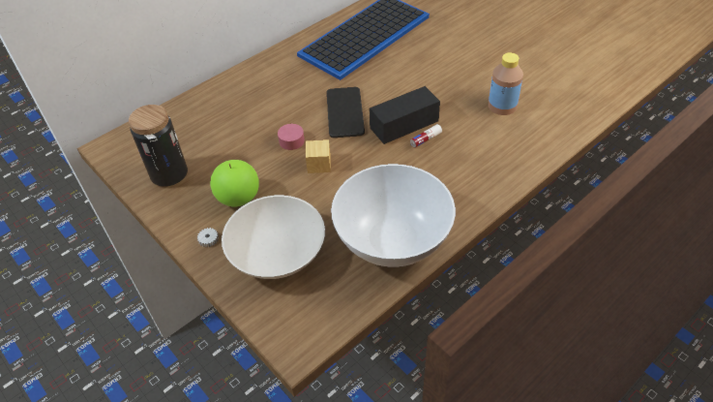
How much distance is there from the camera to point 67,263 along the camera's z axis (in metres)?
2.15

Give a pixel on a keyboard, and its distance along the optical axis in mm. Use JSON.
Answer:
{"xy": [362, 36], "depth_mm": 1423}

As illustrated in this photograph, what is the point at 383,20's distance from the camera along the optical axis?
4.789ft

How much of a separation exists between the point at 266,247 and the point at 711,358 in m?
1.45

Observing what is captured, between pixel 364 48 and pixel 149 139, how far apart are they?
532mm

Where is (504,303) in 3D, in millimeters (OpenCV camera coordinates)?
(99, 68, 427)

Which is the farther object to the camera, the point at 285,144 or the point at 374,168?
the point at 285,144

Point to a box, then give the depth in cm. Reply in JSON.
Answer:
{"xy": [404, 114], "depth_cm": 119.3}

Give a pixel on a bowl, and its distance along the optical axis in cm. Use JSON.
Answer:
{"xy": [393, 214], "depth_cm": 109.7}

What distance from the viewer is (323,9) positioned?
1633 millimetres

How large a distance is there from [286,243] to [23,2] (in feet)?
2.06

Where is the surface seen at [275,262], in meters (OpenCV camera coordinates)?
(-0.132, 0.100, 1.044)

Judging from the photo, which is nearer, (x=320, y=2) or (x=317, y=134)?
(x=317, y=134)

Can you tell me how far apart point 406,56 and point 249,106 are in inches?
14.20

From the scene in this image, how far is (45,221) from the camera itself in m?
2.28

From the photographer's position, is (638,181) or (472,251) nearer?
(638,181)

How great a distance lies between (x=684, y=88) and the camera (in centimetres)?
261.1

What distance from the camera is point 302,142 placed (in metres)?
1.22

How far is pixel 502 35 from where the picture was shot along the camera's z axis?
143.4 centimetres

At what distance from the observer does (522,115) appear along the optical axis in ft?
4.12
